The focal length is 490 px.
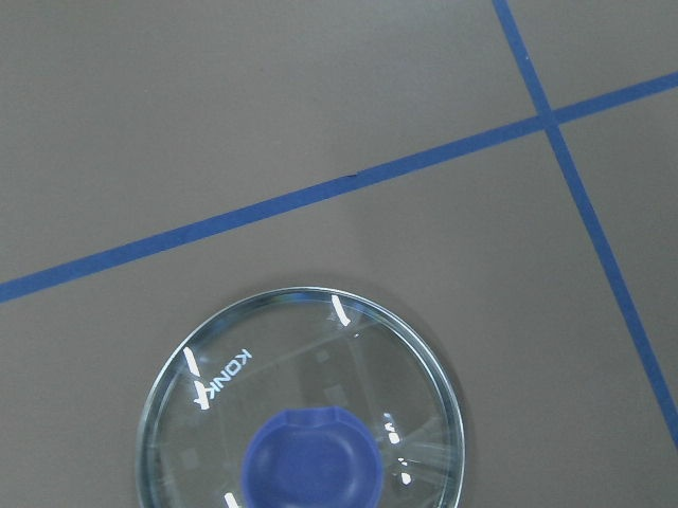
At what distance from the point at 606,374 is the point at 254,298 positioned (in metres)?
0.218

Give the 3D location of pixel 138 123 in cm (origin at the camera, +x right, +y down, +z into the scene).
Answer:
(-11.7, -7.8, 28.7)

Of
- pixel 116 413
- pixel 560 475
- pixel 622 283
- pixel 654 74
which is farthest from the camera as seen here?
pixel 654 74

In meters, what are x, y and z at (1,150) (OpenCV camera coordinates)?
(-0.190, -0.059, 0.275)

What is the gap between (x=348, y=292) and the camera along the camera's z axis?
0.283 m

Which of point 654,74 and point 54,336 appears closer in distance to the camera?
point 54,336

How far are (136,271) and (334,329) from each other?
116 mm

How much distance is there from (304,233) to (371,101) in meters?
0.094

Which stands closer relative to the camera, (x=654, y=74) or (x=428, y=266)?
(x=428, y=266)

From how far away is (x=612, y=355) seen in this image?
303 millimetres

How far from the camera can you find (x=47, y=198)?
0.902ft

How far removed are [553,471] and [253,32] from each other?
32.0 centimetres

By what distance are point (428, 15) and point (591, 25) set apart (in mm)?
114

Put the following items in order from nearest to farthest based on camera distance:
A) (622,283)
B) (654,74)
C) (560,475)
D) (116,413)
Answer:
(116,413) < (560,475) < (622,283) < (654,74)

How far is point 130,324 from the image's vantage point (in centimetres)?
27.2

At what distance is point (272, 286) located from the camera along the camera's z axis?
0.284 meters

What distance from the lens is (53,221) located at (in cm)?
27.4

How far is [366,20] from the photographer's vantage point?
0.313m

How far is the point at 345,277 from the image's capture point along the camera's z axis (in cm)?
29.0

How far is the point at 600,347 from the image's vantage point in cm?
30.3

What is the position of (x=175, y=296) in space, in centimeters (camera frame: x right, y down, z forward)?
(-9.2, 2.3, 27.7)

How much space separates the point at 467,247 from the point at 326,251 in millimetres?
87

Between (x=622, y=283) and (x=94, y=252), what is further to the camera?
(x=622, y=283)
